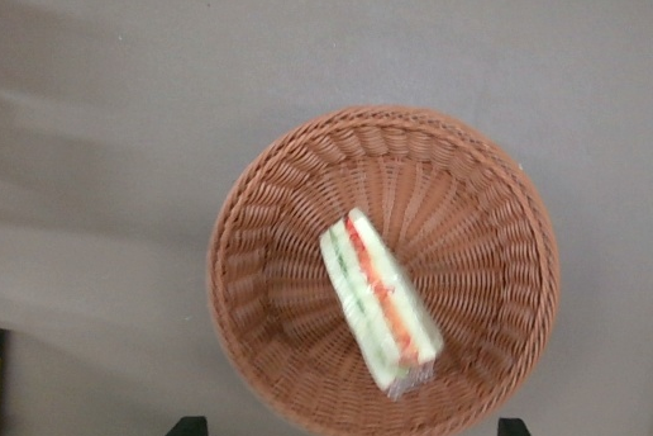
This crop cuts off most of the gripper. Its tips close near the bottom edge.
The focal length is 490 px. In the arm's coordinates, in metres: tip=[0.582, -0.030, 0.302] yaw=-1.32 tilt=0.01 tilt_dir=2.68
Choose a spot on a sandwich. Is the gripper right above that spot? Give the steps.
Sandwich: pixel (379, 303)
Where the gripper would land: (377, 289)
Offset right in the picture ≈ 0.001 m
Offset up in the picture ≈ -0.009 m
Picture right, in the arm's axes = (cos(yaw), sin(yaw)) = (cos(-1.32), sin(-1.32)) = (0.248, -0.969)
Picture up, in the arm's axes = (-sin(yaw), cos(yaw)) = (0.969, 0.248)
Move = offset right × picture right + offset up × picture up = 0.001 × (0.248, -0.969) + (-0.009) × (0.969, 0.248) = (-0.008, -0.003) m
Target = tip + move = (0.582, -0.030) + (-0.008, -0.003) = (0.574, -0.033) m
Length of the move = √((-0.008)² + (-0.003)²) = 0.009 m
Lined up (within 0.02 m)? 0.009 < 0.02, so yes
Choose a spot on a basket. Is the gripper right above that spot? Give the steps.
Basket: pixel (277, 377)
Where the gripper would land: (377, 289)
Offset right in the picture ≈ -0.095 m
Offset up in the picture ≈ -0.093 m
Picture right, in the arm's axes = (cos(yaw), sin(yaw)) = (cos(-1.32), sin(-1.32)) = (0.248, -0.969)
Picture up, in the arm's axes = (-sin(yaw), cos(yaw)) = (0.969, 0.248)
Move = offset right × picture right + offset up × picture up = -0.095 × (0.248, -0.969) + (-0.093) × (0.969, 0.248) = (-0.114, 0.069) m
Target = tip + move = (0.582, -0.030) + (-0.114, 0.069) = (0.468, 0.039) m
Length of the move = √((-0.114)² + 0.069²) = 0.133 m
Lined up (within 0.02 m)? 0.133 ≥ 0.02, so no
